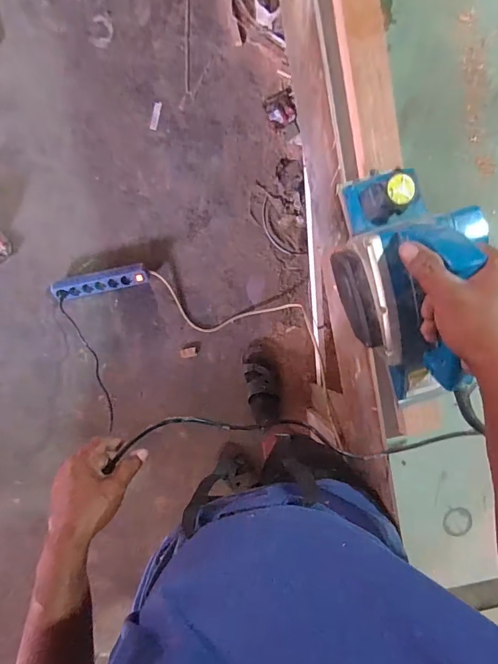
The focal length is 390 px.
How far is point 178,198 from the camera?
4.537 feet

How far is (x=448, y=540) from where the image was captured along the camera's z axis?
0.503 metres

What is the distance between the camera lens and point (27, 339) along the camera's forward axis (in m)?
1.370

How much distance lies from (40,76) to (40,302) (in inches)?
27.99

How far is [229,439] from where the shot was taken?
4.283ft

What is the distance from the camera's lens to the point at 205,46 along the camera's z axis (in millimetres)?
1455

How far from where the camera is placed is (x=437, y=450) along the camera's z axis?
50.9 centimetres

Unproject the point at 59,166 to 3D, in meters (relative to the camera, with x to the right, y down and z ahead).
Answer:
(-0.612, -0.522, 1.411)

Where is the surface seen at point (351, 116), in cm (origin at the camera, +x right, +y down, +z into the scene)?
(13.0, -26.4, 53.4)

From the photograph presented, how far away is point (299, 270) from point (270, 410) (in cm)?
48.2

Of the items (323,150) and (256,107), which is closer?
(323,150)

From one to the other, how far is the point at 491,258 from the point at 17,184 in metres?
1.487

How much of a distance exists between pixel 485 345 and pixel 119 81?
1.493 metres

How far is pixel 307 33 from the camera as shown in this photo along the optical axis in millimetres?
633

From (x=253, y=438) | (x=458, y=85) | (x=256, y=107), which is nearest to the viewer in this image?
(x=458, y=85)

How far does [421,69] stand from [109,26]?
128.7 cm

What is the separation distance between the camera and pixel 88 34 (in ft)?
4.734

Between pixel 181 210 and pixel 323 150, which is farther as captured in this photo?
pixel 181 210

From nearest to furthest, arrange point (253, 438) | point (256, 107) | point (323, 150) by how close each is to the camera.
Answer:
1. point (323, 150)
2. point (253, 438)
3. point (256, 107)

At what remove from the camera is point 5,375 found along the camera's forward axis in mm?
1373

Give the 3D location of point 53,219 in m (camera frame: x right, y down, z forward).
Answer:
(-0.638, -0.352, 1.394)

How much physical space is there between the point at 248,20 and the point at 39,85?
0.703 metres

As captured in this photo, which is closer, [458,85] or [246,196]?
[458,85]
